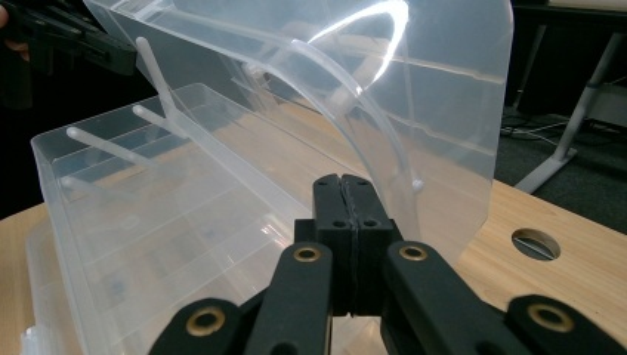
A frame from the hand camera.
Which is nearest the camera out of point (570, 321) and point (45, 22)? Answer: point (570, 321)
I want to know how far point (519, 235) is from the camera. Give it in cm. Answer: 39 cm
point (580, 194) further than 90 cm from cam Answer: yes
Could you estimate how far point (604, 209) is from the camera in cm? Answer: 127 cm
